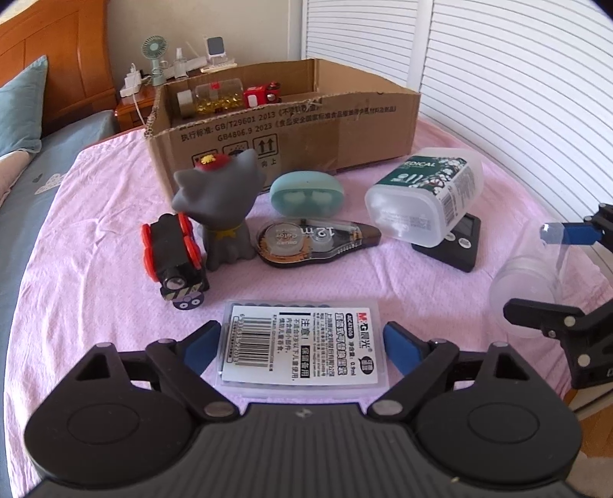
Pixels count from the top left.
[request] In the photo, does the pink cloth at (86, 291) lie right or left of the cardboard box at (339, 116)?
[reply] left
[request] I need the black-and-red toy car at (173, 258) at the cardboard box at (339, 116). Do I move it left or right in the picture?
[reply] right
[request] Does the barcode packet appear to the left or to the right of the pink cloth at (86, 291) in the frame?
[reply] right
[request] Is the teal case at (299, 194) narrower than a width of 0.093 m? Return a boolean.
[reply] True
[request] From the camera's view, compared with the white bottle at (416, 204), is the black-and-red toy car right or left?
[reply] left
[request] Keeping the teal case at (299, 194) where it is, which way must the pink cloth at (86, 291) be moved to reach it, right or left?
[reply] right
[request] If the cardboard box at (339, 116) is the reference, is the black-and-red toy car farther from the camera or closer?
[reply] closer
